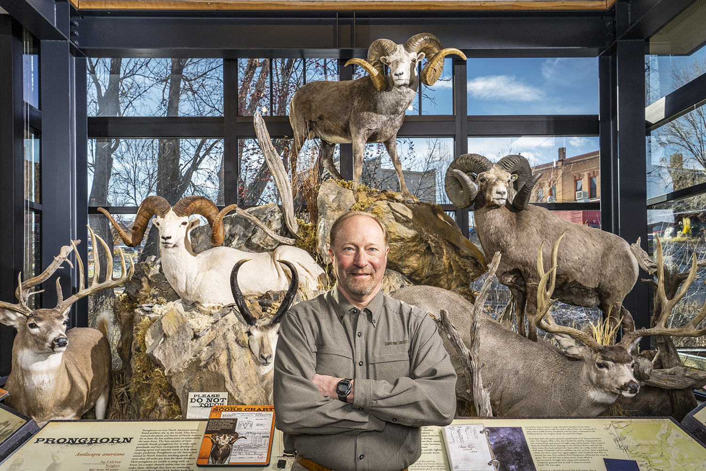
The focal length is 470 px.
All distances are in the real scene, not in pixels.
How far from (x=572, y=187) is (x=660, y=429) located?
3.18 m

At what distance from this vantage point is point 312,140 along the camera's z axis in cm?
542

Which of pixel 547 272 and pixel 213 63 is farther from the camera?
pixel 213 63

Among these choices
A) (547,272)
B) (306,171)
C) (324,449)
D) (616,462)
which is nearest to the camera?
(324,449)

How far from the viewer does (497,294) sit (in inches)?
207

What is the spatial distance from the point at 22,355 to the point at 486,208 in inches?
154

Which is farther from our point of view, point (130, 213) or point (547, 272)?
point (130, 213)

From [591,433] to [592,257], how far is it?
71.3 inches

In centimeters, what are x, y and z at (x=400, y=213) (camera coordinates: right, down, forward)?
(47, -22, 465)

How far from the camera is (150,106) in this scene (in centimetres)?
544

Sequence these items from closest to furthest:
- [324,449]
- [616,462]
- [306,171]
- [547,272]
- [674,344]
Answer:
[324,449]
[616,462]
[547,272]
[674,344]
[306,171]

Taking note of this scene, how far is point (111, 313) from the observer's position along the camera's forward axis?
5.14m

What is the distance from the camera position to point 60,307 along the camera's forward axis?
11.9 ft

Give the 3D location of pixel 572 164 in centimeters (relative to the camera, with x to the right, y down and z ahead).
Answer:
(257, -83, 548)

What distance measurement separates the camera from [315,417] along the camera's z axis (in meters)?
1.75

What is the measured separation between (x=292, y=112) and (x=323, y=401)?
150 inches

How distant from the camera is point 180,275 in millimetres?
4039

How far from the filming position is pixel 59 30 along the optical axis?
15.4ft

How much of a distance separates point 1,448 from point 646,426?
3877 millimetres

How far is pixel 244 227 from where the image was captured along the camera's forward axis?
498cm

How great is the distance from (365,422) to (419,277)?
3.01m

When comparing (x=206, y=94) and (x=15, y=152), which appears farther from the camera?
(x=206, y=94)

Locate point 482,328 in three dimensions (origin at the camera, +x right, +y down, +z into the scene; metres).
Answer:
(1.06, 0.76, 3.83)
